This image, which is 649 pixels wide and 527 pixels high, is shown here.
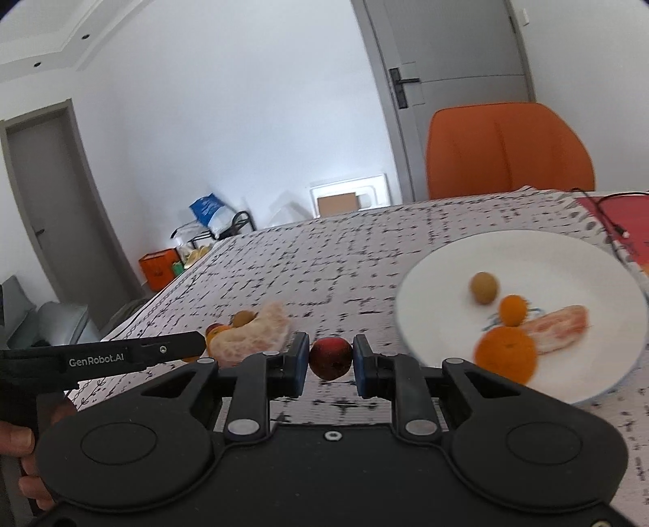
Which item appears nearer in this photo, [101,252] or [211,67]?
[211,67]

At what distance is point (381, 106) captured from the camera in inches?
57.95

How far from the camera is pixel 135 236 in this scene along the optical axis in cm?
234.5

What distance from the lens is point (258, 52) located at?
1.433 meters

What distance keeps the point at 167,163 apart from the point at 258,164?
0.779 meters

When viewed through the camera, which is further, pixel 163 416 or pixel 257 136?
pixel 257 136

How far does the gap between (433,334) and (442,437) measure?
0.543 ft

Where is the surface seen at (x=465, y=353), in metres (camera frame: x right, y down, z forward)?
(0.095, 0.062, 0.199)

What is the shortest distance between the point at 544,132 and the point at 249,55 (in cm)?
164.9

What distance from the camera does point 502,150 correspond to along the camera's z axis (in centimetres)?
65.2

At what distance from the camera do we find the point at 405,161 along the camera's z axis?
1591mm

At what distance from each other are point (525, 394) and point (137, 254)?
301.3 centimetres

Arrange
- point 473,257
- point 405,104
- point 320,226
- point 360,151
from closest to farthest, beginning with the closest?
point 473,257 → point 320,226 → point 405,104 → point 360,151

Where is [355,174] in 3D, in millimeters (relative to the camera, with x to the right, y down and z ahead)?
(131, -544, 1708)

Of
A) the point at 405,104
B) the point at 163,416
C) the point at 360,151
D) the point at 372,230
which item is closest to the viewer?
the point at 163,416

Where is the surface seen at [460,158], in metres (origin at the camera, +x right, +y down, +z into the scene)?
(0.302, -0.260, 0.643)

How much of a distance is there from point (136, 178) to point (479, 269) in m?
2.606

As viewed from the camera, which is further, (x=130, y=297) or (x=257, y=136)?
(x=130, y=297)

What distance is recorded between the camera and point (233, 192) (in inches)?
76.87

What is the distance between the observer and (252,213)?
2003mm

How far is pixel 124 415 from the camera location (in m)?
0.051

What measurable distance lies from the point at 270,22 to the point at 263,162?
0.917 metres

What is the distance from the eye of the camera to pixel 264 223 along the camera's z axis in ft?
6.627
